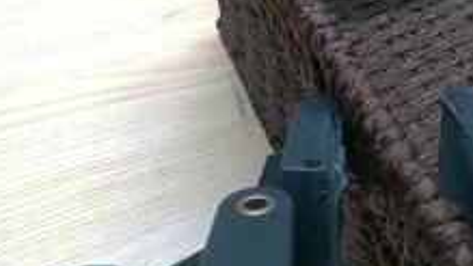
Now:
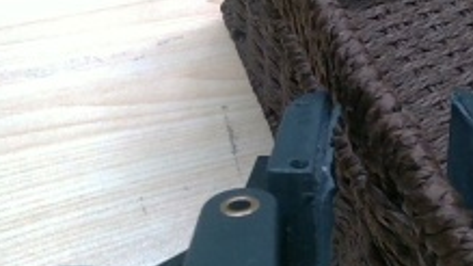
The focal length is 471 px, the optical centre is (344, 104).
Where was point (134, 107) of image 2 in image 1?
[144, 77]
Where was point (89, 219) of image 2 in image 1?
[109, 181]
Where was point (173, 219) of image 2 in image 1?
[189, 178]
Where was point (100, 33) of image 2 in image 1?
[106, 10]
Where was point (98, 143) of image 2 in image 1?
[112, 112]
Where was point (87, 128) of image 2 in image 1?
[100, 98]
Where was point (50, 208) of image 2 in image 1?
[71, 173]
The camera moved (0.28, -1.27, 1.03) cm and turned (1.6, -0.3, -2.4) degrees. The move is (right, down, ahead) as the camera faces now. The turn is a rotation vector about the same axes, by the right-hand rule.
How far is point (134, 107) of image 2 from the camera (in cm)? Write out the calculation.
In image 1: (144, 77)
Lens distortion: small
Corrected for the turn = (144, 77) rotated by (-1.6, 0.3, 2.4) degrees = (148, 82)
Disparity in y = 82 − 107 = -25 px
Pixels from centre = 82 − 104 = -22 px
Depth = (focal length × move down − pixels from centre × move ahead) ÷ disparity = (471 × (-1.27) − (-22) × 1.03) ÷ (-25) = (-598.17 − (-22.66)) ÷ (-25) = -575.51 ÷ (-25) = 23.0 cm
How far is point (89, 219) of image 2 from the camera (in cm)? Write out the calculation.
In image 1: (109, 181)
Lens distortion: small
Corrected for the turn = (109, 181) rotated by (-1.6, 0.3, 2.4) degrees = (108, 184)
Disparity in y = 184 − 219 = -35 px
Pixels from centre = 184 − 104 = 80 px
Depth = (focal length × move down − pixels from centre × move ahead) ÷ disparity = (471 × (-1.27) − 80 × 1.03) ÷ (-35) = (-598.17 − 82.4) ÷ (-35) = -680.57 ÷ (-35) = 19.4 cm
